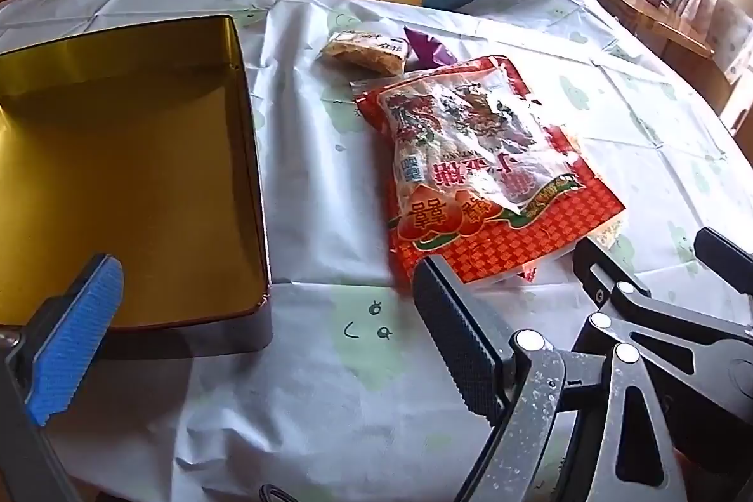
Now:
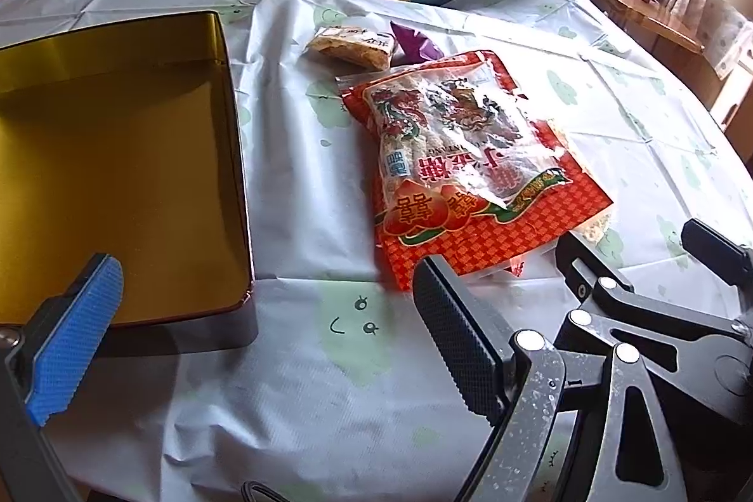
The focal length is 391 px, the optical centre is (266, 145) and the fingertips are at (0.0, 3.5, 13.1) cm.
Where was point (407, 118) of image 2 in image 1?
[421, 123]
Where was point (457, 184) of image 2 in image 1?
[470, 190]
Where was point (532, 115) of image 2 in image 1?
[545, 120]
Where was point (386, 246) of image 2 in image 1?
[400, 251]
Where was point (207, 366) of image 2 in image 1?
[221, 370]
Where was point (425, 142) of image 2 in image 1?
[440, 147]
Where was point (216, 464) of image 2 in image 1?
[227, 468]
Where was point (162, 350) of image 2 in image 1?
[174, 353]
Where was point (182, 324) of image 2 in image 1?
[195, 328]
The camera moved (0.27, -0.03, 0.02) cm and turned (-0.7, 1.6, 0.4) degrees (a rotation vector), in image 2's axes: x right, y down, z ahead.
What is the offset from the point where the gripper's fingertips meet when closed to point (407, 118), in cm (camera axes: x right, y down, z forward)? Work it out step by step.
In image 1: (421, 123)
Lens distortion: small
With the camera's turn undone = (421, 123) rotated by (0.7, -1.6, -0.4) degrees = (408, 117)
Disparity in x = 408 - 407 = 1 px, too small to triangulate
Depth by eye: about 26.2 cm
Right of the camera: about 9.9 cm
Down from the camera: about -1.9 cm
Offset = (right, down, depth) - fingertips = (9.9, -1.9, 26.2) - (0.0, 3.5, 13.1) = (9.9, -5.4, 13.1) cm
Between the fingers? no
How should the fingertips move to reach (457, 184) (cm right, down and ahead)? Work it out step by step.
In image 1: (470, 190)
Lens distortion: too large to triangulate
Depth by eye: about 21.5 cm
Right of the camera: about 11.5 cm
Down from the camera: about 2.4 cm
Offset = (right, down, depth) - fingertips = (11.5, 2.4, 21.5) - (0.0, 3.5, 13.1) = (11.5, -1.1, 8.4) cm
Between the fingers? no
